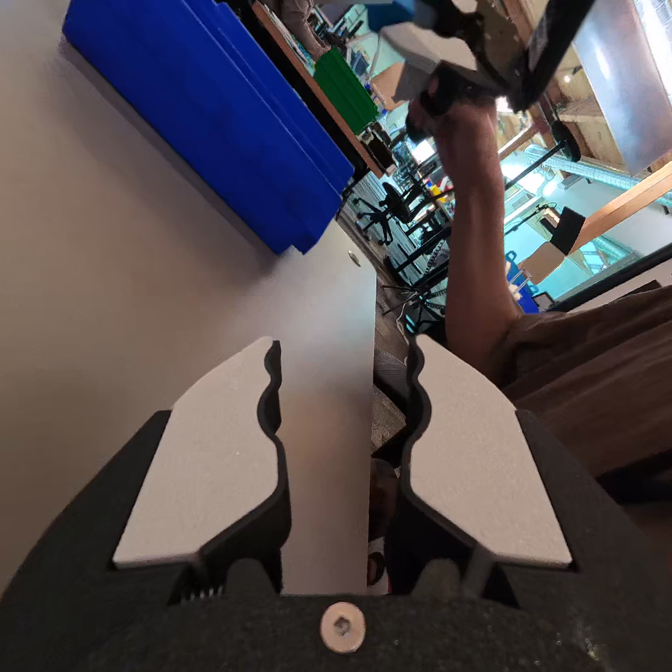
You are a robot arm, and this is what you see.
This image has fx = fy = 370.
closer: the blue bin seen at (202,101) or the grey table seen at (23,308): The grey table
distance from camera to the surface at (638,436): 0.273 meters
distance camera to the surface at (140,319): 0.242 meters
